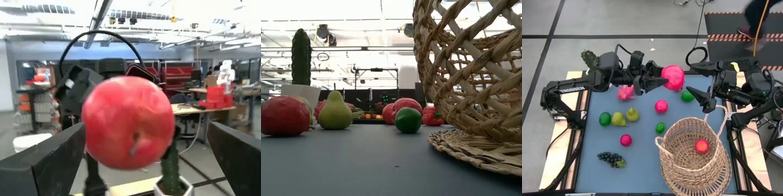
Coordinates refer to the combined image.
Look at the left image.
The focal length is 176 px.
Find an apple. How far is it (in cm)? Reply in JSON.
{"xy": [128, 122], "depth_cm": 12.7}
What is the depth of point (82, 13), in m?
3.957
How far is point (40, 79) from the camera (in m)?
2.900
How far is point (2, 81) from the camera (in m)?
5.035
